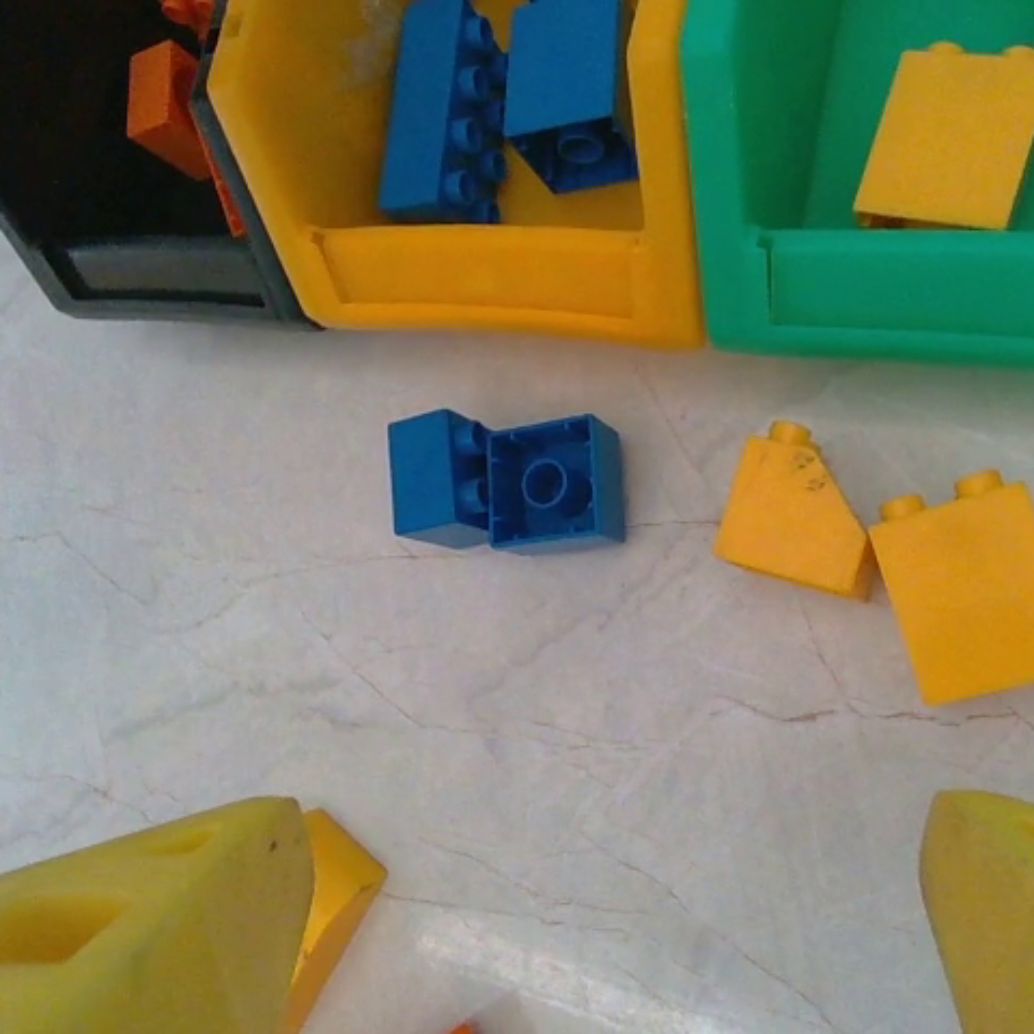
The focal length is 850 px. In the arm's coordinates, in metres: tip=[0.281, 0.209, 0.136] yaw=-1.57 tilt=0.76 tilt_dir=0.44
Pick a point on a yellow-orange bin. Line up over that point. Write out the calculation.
Yellow-orange bin: at (593, 263)
Where the gripper would land: (801, 762)
Offset right in the picture ≈ -0.033 m
Offset up in the picture ≈ 0.115 m
Picture right, in the arm's axes = (cos(yaw), sin(yaw)) = (cos(-1.57), sin(-1.57)) = (0.001, -1.000)
Picture up, in the arm's axes = (-sin(yaw), cos(yaw)) = (1.000, 0.001)
Move = offset right × picture right + offset up × picture up = -0.033 × (0.001, -1.000) + 0.115 × (1.000, 0.001) = (0.115, 0.033) m
Goal = tip + move = (0.281, 0.209) + (0.115, 0.033) = (0.396, 0.242) m
Distance to move = √(0.115² + 0.033²) = 0.120 m
Lined up before moving (within 0.02 m)? 0.120 ≥ 0.02, so no
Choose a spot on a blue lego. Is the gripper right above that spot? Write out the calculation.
Blue lego: at (444, 173)
Where the gripper would land: (801, 762)
Offset right in the picture ≈ -0.081 m
Offset up in the picture ≈ 0.157 m
Picture right, in the arm's axes = (cos(yaw), sin(yaw)) = (cos(-1.57), sin(-1.57)) = (0.001, -1.000)
Picture up, in the arm's axes = (-sin(yaw), cos(yaw)) = (1.000, 0.001)
Move = offset right × picture right + offset up × picture up = -0.081 × (0.001, -1.000) + 0.157 × (1.000, 0.001) = (0.157, 0.081) m
Goal = tip + move = (0.281, 0.209) + (0.157, 0.081) = (0.438, 0.290) m
Distance to move = √(0.157² + 0.081²) = 0.177 m
Lined up (within 0.02 m)? 0.177 ≥ 0.02, so no
